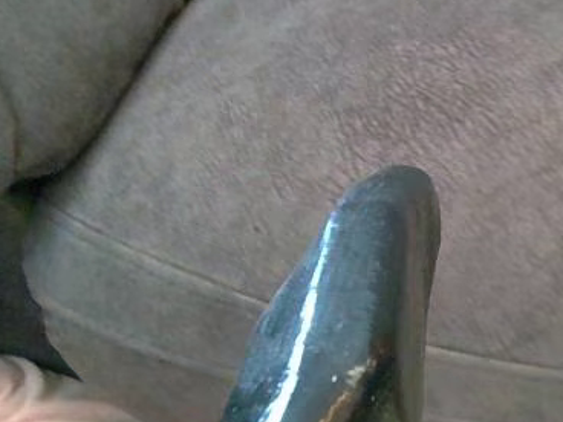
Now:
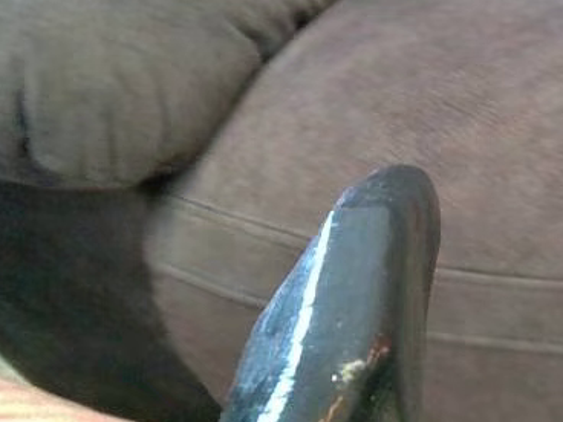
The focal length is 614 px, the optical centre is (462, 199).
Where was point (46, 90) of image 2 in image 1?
out of view
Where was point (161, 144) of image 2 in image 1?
[16, 150]
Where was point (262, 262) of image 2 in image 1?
[172, 311]
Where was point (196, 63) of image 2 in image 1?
[66, 23]
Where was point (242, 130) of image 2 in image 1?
[143, 118]
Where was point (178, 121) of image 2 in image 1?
[41, 114]
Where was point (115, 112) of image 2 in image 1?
out of view
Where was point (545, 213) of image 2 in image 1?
[559, 283]
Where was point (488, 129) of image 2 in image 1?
[484, 146]
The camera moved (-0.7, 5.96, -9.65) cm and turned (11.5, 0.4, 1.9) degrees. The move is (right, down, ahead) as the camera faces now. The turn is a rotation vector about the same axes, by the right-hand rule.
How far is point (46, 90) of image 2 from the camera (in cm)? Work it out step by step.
Match in image 1: out of view, so can't triangulate
Depth by eye ≈ 27.3 cm
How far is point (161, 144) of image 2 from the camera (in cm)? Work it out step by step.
Match in image 1: (16, 150)
Lens distortion: small
Corrected for the turn = (16, 150) rotated by (-11.5, -0.4, -1.9) degrees = (7, 289)
Parallax in x = 7 − 161 = -154 px
Pixels from centre = 7 − 462 = -455 px
Depth = (focal length × move right − pixels from centre × move ahead) / parallax = (614 × (-0.7) − (-455) × (-9.65)) / (-154) = (-429.8 − 4390.75) / (-154) = -4820.55 / (-154) = 31.3 cm
